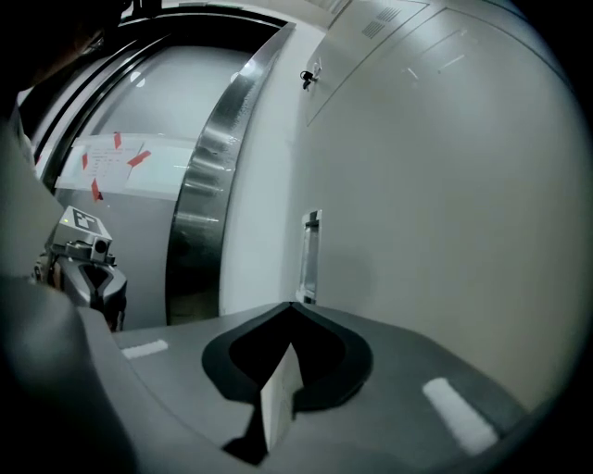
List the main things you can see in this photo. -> Gripper jaws, pale cabinet or panel, keys, taped paper, curved metal strip, another gripper-like device
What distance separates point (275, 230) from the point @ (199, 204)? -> about 0.130m
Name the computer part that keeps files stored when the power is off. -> The storage drive (SSD or hard disk)
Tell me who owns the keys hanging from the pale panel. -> Can't tell from the photo
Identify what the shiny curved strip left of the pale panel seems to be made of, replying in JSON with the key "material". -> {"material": "metal"}
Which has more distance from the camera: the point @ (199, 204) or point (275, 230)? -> point (275, 230)
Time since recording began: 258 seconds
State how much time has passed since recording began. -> 258 seconds have passed since recording began.
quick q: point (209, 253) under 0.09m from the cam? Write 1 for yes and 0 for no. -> 0
